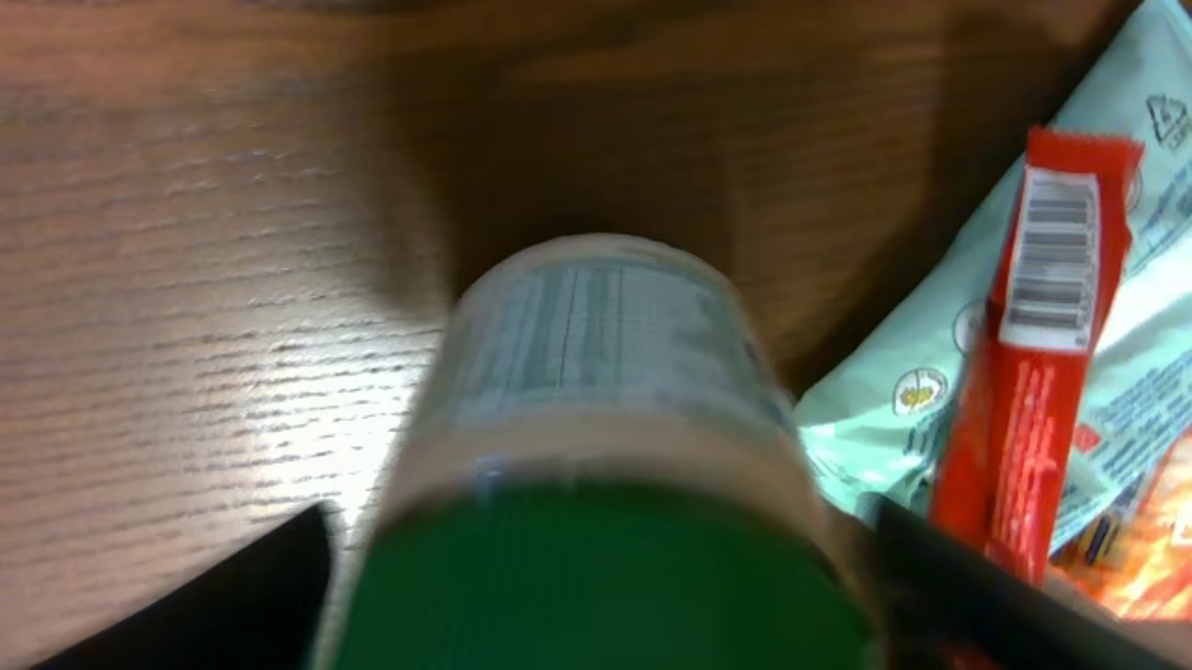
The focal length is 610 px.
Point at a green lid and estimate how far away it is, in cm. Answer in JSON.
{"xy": [544, 576], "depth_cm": 5.6}
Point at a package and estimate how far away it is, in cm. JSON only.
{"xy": [876, 410], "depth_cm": 13.5}
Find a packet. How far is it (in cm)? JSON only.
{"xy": [995, 501], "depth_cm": 12.5}
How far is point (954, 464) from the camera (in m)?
0.14
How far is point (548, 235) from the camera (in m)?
0.13
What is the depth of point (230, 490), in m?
0.14
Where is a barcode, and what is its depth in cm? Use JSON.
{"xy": [1056, 242], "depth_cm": 11.1}
